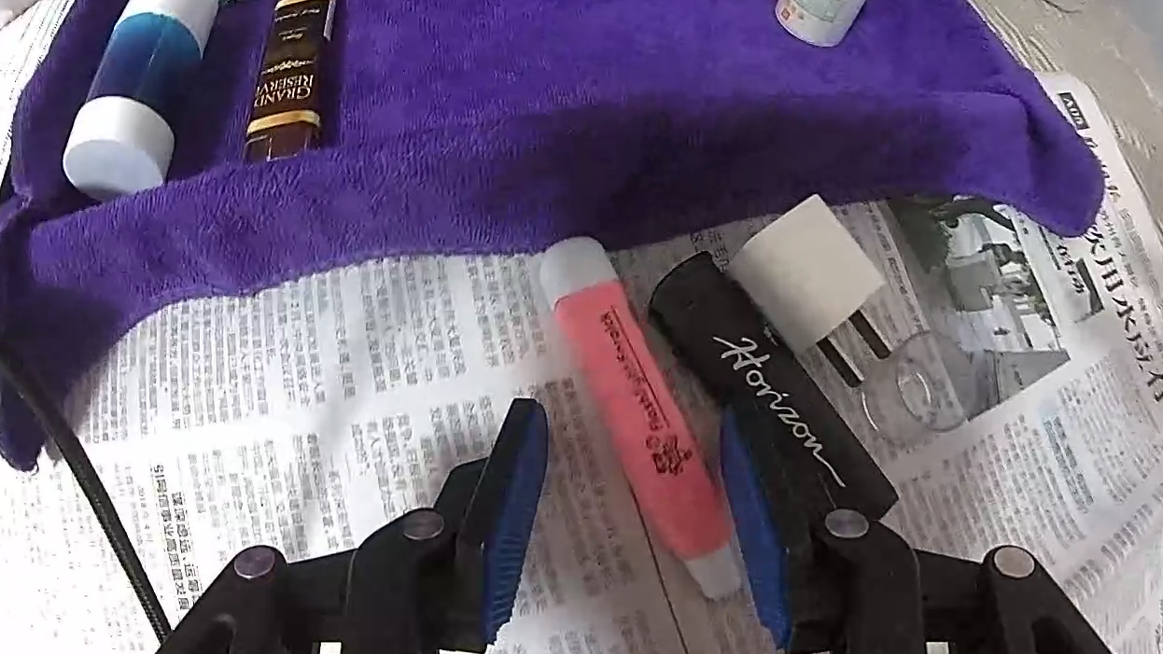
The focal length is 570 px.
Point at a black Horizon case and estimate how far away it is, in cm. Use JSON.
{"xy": [769, 388], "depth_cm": 12.8}
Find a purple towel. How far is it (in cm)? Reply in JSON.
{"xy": [503, 71], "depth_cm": 16.2}
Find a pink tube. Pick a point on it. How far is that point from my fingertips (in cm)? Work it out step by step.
Where the fingertips would meet: pixel (632, 420), depth ~ 13.1 cm
Pink tube: pixel (643, 416), depth ~ 11.9 cm
Ahead = object depth - fingertip depth = 11.9 - 13.1 = -1.2 cm
Right of the fingertips ~ 0.2 cm
Down from the fingertips ~ -0.4 cm
Total distance = sqrt(ahead**2 + right**2 + down**2) = sqrt((-1.2)**2 + 0.2**2 + (-0.4)**2) = 1.3 cm
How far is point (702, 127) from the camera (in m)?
0.124
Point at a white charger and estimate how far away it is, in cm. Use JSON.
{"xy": [806, 271], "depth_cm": 12.7}
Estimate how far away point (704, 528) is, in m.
0.113
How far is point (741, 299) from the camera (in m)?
0.135
